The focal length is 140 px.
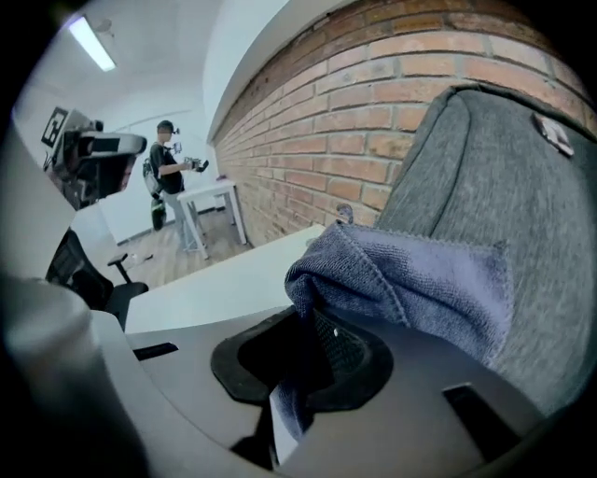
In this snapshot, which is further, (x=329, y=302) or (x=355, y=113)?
(x=355, y=113)

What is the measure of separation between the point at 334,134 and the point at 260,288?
0.41 meters

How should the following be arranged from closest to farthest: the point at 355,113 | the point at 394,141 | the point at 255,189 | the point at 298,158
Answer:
the point at 394,141 < the point at 355,113 < the point at 298,158 < the point at 255,189

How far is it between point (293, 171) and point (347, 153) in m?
0.26

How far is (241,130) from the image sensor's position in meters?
0.83

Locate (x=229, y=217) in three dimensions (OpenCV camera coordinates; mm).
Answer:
(-1273, -335, 2228)

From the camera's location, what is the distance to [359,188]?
12.95 inches

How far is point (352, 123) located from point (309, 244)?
33.2 cm

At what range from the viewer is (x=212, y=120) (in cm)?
101.5

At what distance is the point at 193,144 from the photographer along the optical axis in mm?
2035

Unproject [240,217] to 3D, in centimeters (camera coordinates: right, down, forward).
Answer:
(-76.7, -23.4, 158.4)

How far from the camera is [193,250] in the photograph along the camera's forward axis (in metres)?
1.64

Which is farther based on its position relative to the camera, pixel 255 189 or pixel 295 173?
pixel 255 189

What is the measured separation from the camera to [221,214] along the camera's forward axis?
2.63 metres

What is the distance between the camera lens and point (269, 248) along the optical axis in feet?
1.25

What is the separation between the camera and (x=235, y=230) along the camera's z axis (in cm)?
208.3

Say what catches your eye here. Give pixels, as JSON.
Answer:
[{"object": "person", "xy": [166, 160]}, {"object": "backpack", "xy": [508, 178]}, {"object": "cloth", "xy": [420, 281]}]

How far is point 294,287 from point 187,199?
5.302 ft
